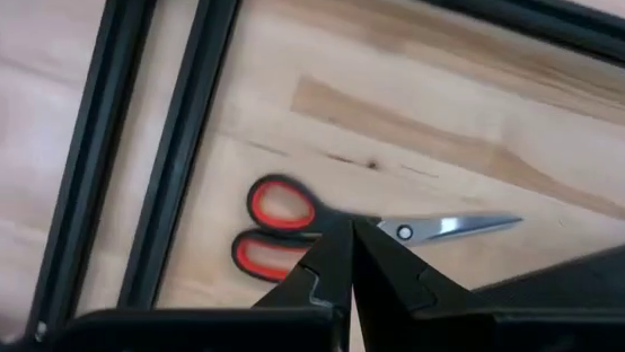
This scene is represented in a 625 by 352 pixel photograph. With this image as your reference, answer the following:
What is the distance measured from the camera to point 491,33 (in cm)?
22.9

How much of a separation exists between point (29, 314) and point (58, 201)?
84 mm

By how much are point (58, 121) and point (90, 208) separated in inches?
2.48

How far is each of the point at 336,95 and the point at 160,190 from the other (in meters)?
0.130

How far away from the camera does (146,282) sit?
0.248m

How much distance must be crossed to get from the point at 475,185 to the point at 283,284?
21.0 cm

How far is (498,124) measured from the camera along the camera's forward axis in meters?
0.236

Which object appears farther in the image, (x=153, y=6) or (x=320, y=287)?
(x=153, y=6)

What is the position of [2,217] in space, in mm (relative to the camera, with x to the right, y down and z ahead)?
(-214, 29, 258)

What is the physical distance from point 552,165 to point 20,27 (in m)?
0.362

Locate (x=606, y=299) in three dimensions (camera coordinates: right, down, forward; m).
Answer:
(0.178, 0.075, 0.213)

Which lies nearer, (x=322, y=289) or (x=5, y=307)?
(x=322, y=289)

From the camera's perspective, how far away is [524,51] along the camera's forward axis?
0.750ft

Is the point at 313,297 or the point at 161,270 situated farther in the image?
the point at 161,270

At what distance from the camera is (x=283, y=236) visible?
249 millimetres

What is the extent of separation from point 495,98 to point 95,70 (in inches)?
10.07

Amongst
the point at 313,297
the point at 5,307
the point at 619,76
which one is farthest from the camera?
the point at 5,307

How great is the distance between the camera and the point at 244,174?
24.8 cm

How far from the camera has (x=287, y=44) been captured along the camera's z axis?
237mm

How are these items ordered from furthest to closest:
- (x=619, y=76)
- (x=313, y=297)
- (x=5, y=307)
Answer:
(x=5, y=307), (x=619, y=76), (x=313, y=297)

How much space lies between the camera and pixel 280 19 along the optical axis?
0.770ft

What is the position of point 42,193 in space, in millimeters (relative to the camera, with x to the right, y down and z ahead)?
(-185, 12, 255)

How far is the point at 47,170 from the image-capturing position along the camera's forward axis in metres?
0.253
